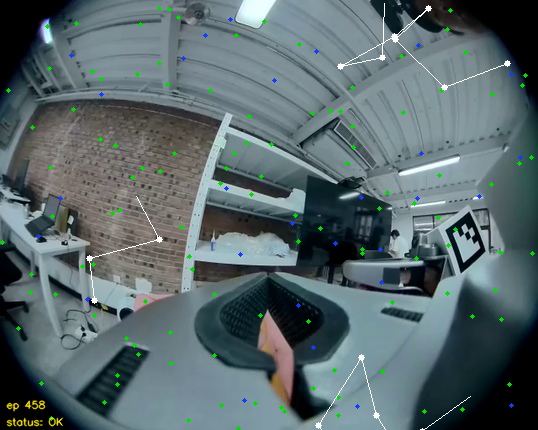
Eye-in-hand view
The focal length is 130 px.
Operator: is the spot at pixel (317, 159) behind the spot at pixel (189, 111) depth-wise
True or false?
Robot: true
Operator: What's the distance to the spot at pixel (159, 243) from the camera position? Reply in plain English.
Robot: It's roughly 1.01 m from the lens.
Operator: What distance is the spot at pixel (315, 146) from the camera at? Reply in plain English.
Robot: The spot at pixel (315, 146) sits about 1.77 m away.
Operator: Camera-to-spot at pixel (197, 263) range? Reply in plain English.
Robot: It's roughly 1.17 m from the lens.
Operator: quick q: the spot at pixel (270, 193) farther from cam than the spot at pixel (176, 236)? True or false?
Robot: true
